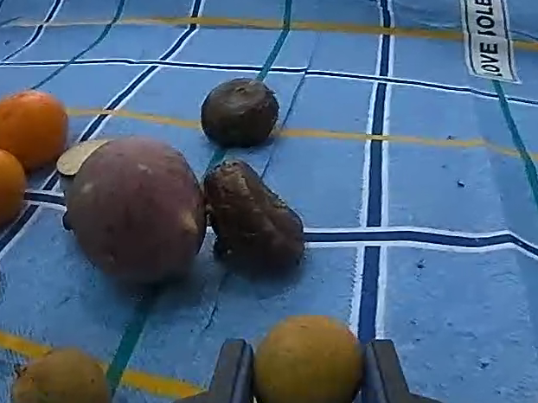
Query: How far back from the lens is the small dark fruit at (241, 108)?
(A) 4.8 in
(B) 9.9 in
Result: B
Query: Let's figure out how wide the small dark fruit at (241, 108) is.
(A) 1.5 in
(B) 2.9 in
(C) 10.2 in
(D) 5.4 in
Result: A
